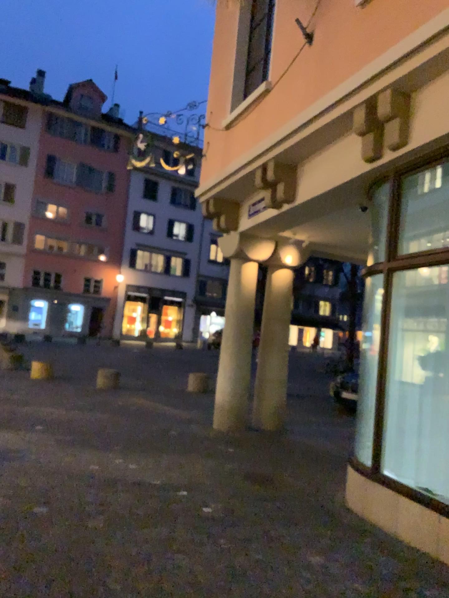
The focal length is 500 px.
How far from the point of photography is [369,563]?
3143mm

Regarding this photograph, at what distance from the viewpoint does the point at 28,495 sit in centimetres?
378

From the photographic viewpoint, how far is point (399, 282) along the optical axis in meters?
4.04

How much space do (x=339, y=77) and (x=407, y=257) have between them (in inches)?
69.7

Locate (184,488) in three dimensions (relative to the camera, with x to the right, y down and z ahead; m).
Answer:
(-0.33, 1.67, 4.27)

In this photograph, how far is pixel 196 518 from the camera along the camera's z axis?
3611 millimetres

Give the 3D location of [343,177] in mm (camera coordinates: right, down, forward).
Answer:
(1142, -1094, 4770)

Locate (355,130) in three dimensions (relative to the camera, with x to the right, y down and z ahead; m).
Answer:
(1.14, -1.40, 4.35)

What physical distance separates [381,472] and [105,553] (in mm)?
2297

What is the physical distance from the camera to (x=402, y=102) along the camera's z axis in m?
3.91

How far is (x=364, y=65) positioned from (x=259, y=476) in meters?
3.78

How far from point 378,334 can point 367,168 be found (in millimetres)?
1444

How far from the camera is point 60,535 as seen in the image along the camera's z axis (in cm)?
316

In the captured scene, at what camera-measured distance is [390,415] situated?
160 inches

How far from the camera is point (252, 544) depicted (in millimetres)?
3240

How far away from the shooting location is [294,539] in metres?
3.40
